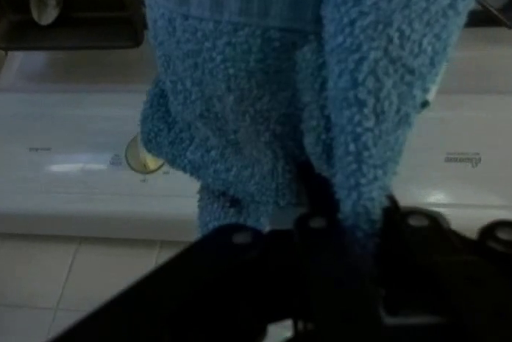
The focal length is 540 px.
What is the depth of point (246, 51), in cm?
14.2
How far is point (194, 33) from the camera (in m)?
0.145
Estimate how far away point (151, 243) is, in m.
0.690
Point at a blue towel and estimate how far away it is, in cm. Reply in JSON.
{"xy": [336, 47], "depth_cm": 12.1}
